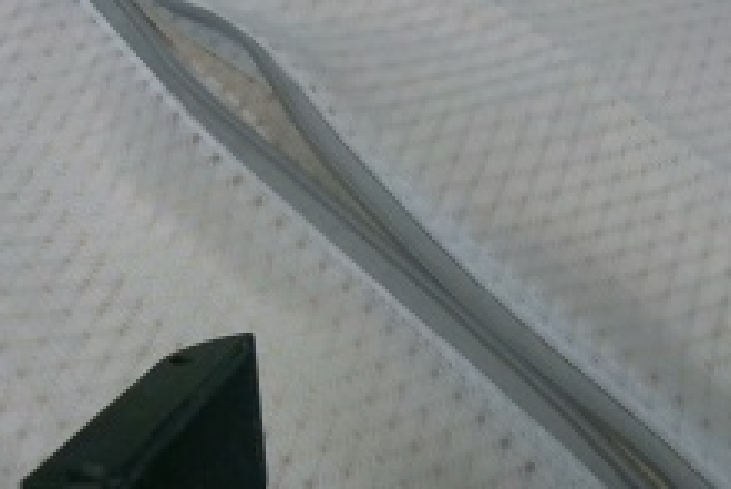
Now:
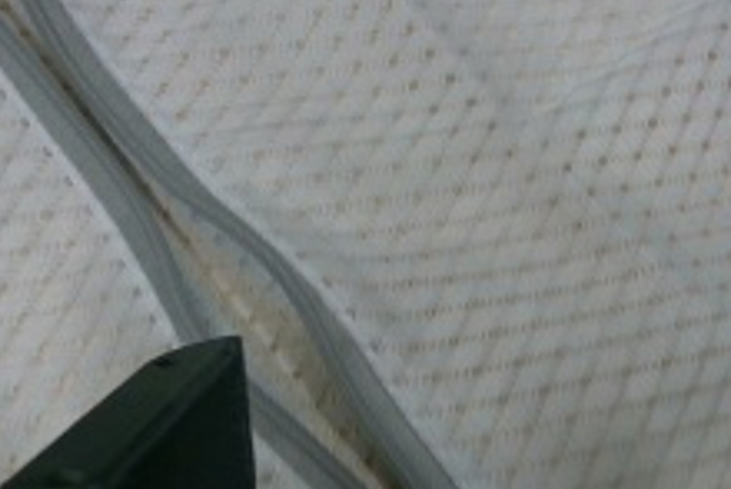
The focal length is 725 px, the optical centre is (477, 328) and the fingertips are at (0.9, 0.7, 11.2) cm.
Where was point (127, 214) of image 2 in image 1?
[128, 25]
